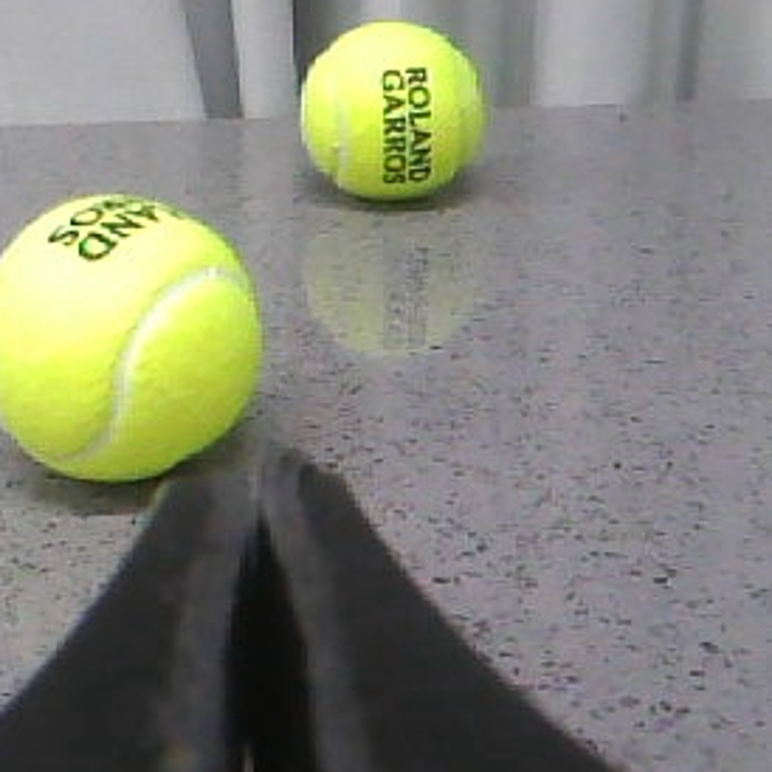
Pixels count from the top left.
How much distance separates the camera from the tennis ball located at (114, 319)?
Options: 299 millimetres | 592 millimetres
299 millimetres
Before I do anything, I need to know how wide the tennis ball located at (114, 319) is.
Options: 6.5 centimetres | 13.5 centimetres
6.5 centimetres
